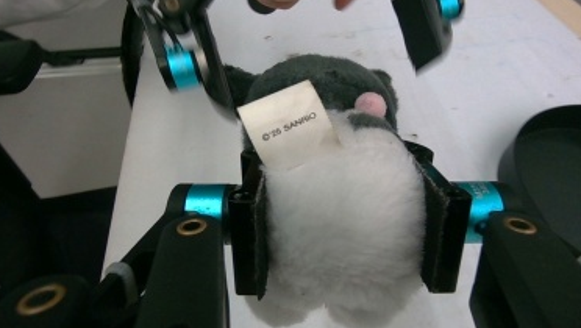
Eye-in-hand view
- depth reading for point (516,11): 42 centimeters
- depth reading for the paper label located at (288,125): 9 centimeters
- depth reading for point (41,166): 123 centimeters
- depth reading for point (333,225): 7 centimeters
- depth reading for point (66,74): 154 centimeters
